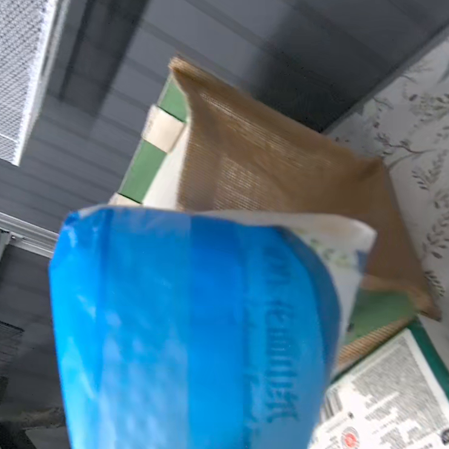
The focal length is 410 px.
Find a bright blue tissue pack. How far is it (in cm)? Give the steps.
Location: (200, 318)
Opposite edges: (68, 426), (314, 426)
Apparent span = 314 - 68 = 246 px
True span ~ 3.9 cm
Distance from the camera = focal length * true span / apparent span = 410 * 3.9 / 246 = 6.5 cm
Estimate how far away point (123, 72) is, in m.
0.544
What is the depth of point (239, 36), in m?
0.468
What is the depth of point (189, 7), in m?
0.452
